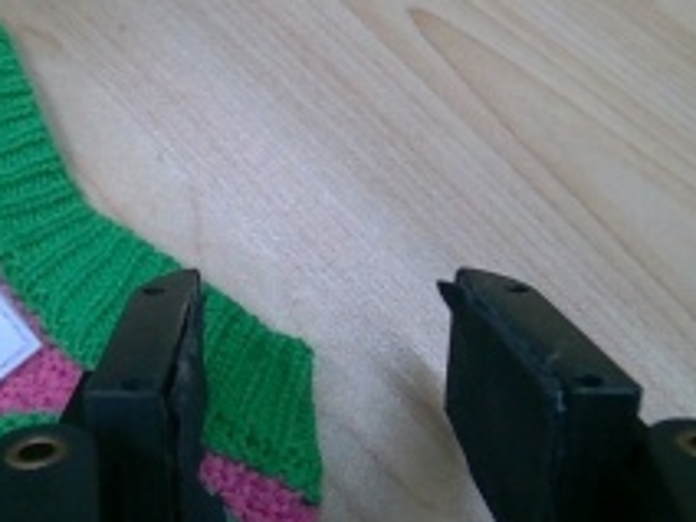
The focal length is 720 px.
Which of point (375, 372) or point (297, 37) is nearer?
point (375, 372)

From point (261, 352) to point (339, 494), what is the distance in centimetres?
2.5

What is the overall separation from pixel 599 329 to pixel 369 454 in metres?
0.046

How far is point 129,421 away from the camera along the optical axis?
0.065m

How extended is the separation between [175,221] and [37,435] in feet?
0.227

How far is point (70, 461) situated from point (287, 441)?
52mm

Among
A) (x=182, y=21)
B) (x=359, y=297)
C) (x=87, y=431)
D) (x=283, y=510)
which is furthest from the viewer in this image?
(x=182, y=21)

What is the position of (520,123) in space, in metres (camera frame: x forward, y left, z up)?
(0.145, -0.033, 0.027)

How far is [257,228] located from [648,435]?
0.078 meters

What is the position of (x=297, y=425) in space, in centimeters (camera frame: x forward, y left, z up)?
(11.1, 0.8, -2.6)

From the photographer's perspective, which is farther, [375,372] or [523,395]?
[375,372]

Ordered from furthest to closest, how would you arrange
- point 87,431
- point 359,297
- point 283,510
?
point 359,297, point 283,510, point 87,431

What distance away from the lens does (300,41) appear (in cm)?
14.9

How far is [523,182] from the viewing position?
13.9cm

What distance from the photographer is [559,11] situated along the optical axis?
159 mm

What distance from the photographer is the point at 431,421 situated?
0.117m

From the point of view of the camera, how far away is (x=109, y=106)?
138 millimetres

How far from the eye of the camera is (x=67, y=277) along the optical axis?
0.115 meters

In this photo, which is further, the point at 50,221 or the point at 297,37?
the point at 297,37

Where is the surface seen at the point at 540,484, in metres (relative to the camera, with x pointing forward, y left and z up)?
(0.072, -0.019, -0.022)

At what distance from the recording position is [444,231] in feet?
0.436

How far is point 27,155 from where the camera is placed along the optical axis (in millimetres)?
126
